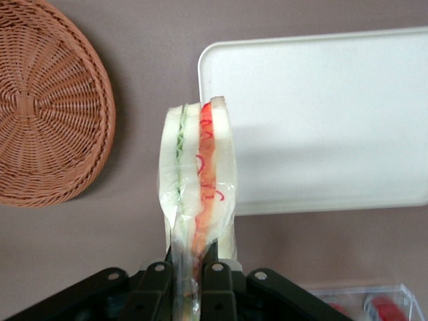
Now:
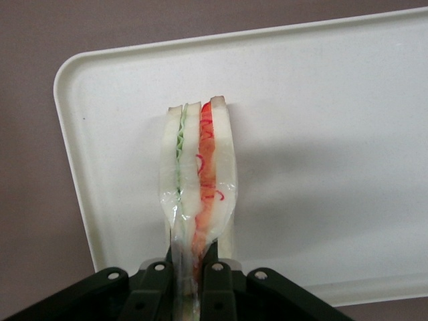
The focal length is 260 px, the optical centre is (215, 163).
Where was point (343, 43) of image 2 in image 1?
[370, 46]
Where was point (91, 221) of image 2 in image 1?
hidden
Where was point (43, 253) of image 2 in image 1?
hidden
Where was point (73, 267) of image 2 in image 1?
hidden
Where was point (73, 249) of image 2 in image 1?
hidden
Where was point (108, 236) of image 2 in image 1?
hidden
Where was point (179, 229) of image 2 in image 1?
moved
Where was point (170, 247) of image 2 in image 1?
on the gripper
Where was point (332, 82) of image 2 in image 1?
[360, 69]
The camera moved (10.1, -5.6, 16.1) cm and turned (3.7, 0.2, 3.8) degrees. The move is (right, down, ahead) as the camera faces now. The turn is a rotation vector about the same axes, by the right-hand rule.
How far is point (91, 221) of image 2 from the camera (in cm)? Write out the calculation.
Same point in image 1: hidden, so can't triangulate
Depth by eye ~ 24.5 cm
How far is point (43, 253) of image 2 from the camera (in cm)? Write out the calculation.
Same point in image 1: hidden, so can't triangulate
Depth by eye ~ 25.9 cm
